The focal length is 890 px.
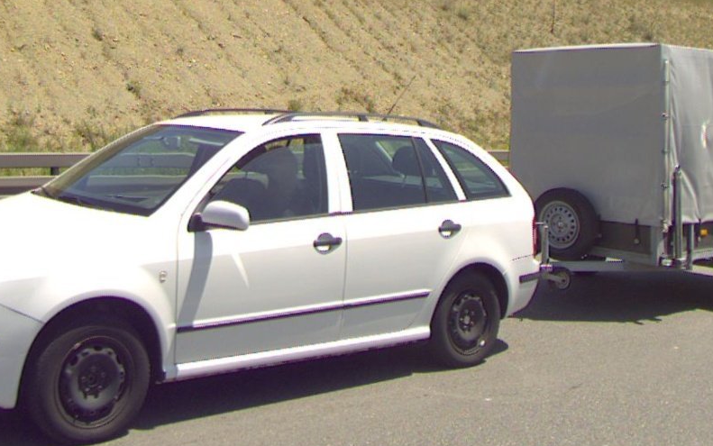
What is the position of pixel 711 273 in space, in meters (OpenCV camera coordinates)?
(3.23, 0.41, 8.98)

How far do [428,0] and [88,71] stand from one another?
1263cm

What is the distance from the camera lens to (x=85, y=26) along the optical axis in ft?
55.1

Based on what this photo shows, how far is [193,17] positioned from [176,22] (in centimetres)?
65

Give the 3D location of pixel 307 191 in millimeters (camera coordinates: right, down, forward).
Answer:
(-261, -158, 4707)

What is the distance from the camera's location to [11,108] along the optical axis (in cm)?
1376

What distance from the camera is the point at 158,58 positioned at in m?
17.0

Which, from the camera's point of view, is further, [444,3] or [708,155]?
[444,3]

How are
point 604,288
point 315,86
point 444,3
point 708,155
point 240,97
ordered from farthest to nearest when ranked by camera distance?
1. point 444,3
2. point 315,86
3. point 240,97
4. point 604,288
5. point 708,155

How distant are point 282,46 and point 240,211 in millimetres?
15446

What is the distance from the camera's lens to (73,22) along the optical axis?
16.6m

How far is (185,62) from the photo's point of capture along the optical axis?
56.7 feet

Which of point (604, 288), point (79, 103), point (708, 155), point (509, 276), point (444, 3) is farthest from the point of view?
point (444, 3)

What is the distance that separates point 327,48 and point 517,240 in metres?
15.3

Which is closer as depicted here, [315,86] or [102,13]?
[102,13]

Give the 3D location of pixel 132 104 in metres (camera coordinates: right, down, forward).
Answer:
(-4.01, -2.00, 15.38)

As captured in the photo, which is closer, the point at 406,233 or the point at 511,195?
the point at 406,233

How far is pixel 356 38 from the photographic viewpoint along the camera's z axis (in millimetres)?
21547

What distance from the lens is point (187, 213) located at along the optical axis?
4.57 meters

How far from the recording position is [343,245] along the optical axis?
4.78m

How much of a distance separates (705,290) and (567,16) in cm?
2266

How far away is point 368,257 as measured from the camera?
4.91 meters

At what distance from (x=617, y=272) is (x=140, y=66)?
11302 millimetres
